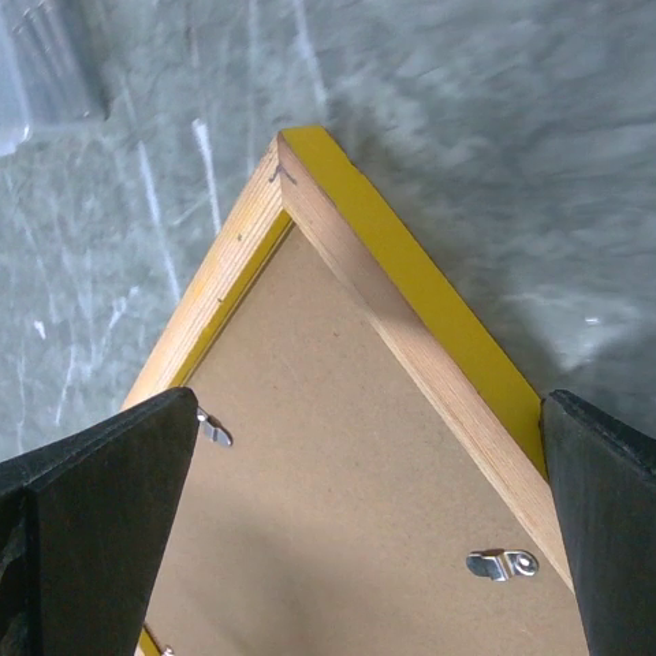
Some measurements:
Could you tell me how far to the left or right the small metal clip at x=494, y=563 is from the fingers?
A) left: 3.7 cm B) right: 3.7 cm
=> B
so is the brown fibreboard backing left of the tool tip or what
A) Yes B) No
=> A
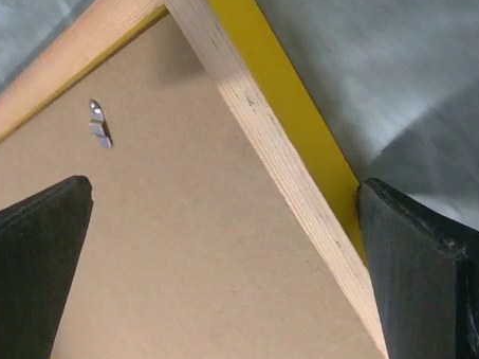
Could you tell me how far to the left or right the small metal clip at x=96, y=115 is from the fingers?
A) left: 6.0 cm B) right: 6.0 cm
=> A
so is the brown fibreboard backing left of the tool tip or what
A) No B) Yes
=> B
